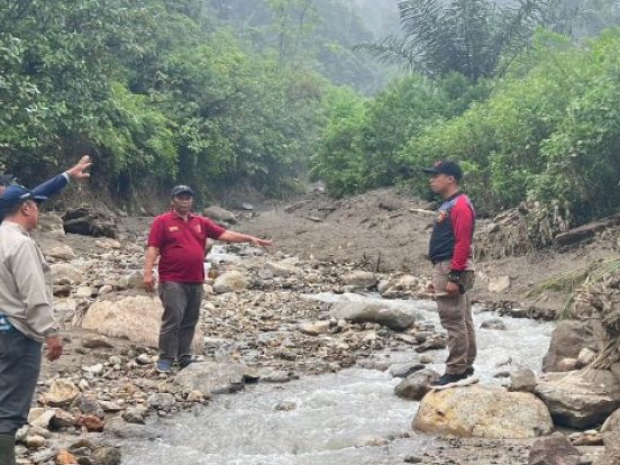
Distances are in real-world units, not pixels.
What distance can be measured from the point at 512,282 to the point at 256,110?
1984 cm

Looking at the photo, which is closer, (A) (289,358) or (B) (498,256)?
(A) (289,358)

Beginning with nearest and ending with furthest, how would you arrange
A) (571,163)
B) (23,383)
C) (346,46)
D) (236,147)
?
(23,383) → (571,163) → (236,147) → (346,46)

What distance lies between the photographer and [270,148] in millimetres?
33197

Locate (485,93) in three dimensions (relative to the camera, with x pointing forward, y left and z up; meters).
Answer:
(26.86, -5.98, 4.74)

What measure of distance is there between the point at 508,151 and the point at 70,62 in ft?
38.1

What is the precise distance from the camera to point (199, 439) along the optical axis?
21.6 feet

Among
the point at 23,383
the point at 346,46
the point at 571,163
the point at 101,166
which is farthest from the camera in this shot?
the point at 346,46

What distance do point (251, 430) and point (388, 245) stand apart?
13.0 metres

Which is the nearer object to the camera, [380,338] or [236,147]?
[380,338]

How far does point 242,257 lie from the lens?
61.3 feet

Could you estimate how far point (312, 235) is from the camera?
23.1m

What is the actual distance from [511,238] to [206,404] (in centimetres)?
972

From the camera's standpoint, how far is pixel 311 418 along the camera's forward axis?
7.18 metres

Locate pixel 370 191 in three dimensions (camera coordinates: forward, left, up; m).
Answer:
(28.06, -2.13, 1.47)

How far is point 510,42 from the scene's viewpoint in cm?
2790

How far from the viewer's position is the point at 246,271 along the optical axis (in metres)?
15.5

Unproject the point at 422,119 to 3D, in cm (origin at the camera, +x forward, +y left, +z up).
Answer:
(2748, -393, 395)

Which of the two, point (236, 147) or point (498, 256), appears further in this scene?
point (236, 147)

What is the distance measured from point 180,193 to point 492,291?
7605 mm

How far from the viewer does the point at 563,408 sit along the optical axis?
6.59 m

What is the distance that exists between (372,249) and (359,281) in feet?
13.9

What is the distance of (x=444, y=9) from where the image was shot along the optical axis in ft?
92.0
